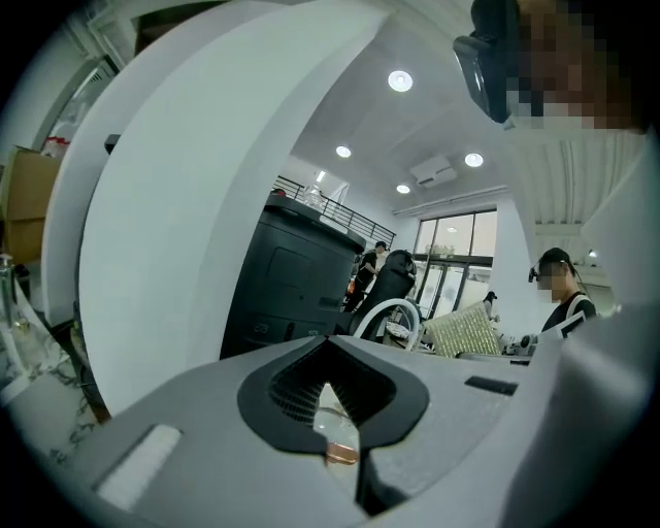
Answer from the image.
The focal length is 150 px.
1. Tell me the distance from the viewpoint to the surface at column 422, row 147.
The distance between the lens and the surface at column 422, row 147 is 3458 mm.
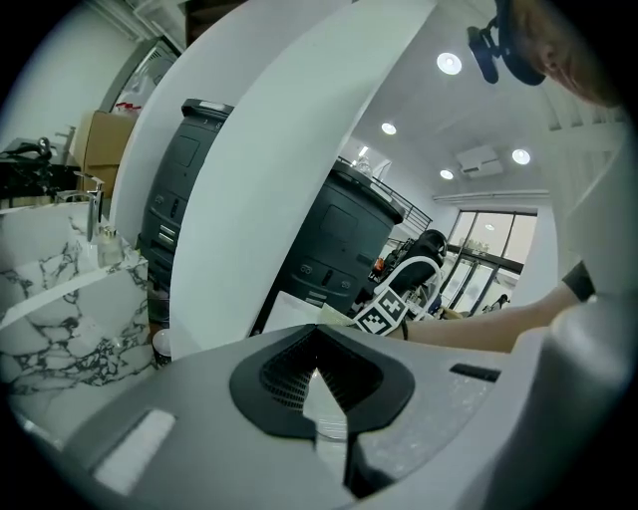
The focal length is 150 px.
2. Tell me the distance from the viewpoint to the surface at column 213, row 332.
The distance between the lens and the surface at column 213, row 332 is 298 mm.
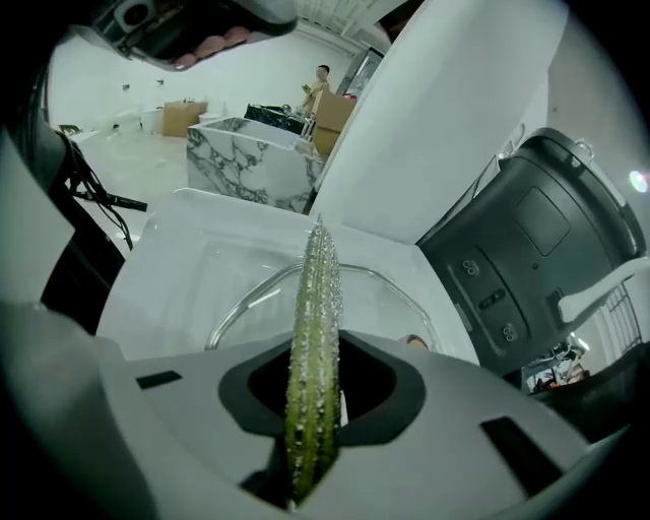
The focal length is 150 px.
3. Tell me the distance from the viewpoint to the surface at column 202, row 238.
The distance between the lens and the surface at column 202, row 238 is 155 mm.
